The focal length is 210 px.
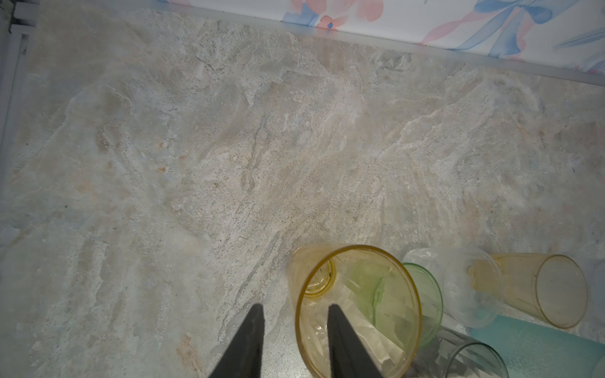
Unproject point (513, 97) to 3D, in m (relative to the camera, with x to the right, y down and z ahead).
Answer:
(0.361, -0.150, 0.356)

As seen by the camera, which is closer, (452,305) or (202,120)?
(202,120)

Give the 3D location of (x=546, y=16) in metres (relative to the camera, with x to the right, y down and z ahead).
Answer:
(0.369, -0.246, 0.316)

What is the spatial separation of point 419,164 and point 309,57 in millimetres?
214

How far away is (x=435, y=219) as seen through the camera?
11.92 inches

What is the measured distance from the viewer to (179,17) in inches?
10.89

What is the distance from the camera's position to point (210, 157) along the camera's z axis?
0.856ft

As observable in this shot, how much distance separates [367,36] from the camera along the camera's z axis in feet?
1.110

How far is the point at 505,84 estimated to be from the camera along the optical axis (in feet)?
1.169

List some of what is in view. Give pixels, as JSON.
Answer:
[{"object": "tall amber tumbler", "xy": [356, 247]}]

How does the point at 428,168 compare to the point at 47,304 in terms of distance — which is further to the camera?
the point at 428,168

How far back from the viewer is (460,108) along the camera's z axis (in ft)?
1.097

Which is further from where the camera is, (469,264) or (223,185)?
(469,264)

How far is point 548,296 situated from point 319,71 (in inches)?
14.42

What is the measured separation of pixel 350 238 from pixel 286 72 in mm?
229

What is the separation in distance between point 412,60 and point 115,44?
408 mm

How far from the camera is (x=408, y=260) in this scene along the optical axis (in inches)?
11.21

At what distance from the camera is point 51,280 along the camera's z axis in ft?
0.716
